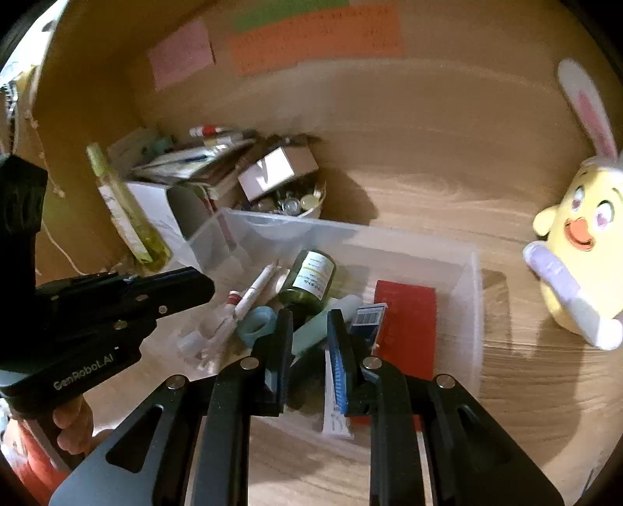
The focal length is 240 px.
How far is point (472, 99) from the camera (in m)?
0.161
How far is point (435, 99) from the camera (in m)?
0.183
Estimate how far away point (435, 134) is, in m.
0.211
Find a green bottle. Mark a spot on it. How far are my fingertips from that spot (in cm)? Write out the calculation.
Where the fingertips would meet: pixel (308, 324), depth ≈ 12.9 cm
Green bottle: pixel (303, 292), depth ≈ 19.8 cm
Forward = object depth - fingertip depth = 19.8 - 12.9 = 6.9 cm
Right of the fingertips ≈ -0.3 cm
Down from the fingertips ≈ -0.8 cm
Total distance = √(forward² + right² + down²) = √(6.9² + (-0.3)² + (-0.8)²) = 7.0 cm
